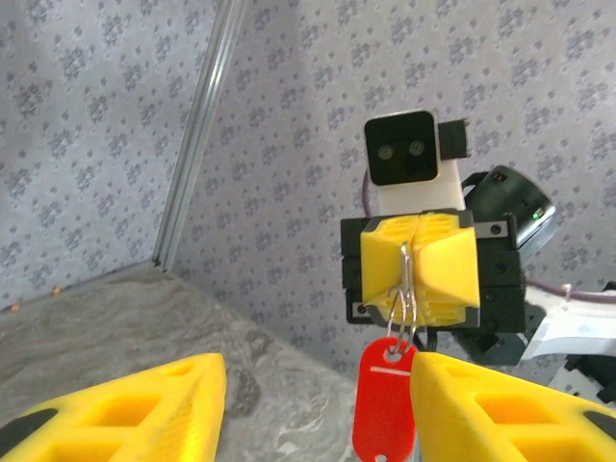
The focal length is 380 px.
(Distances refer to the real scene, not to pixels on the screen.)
- Please estimate how far the spot at <332, 160> lies from the spot at <507, 328>.
- about 644 millimeters
- Estimate the real-world distance between the spot at <516, 163> and the spot at <347, 137>.
- about 324 millimeters
- what is distance of the spot at <332, 160> to the camera
- about 807 millimeters
- How far does the camera sit from the spot at <507, 328>?
- about 200 millimeters
- distance from the spot at <58, 283> to the spot at <320, 27>?
- about 733 millimeters
- How far off is the spot at <58, 283> from whoever took this picture?
- about 740 millimeters
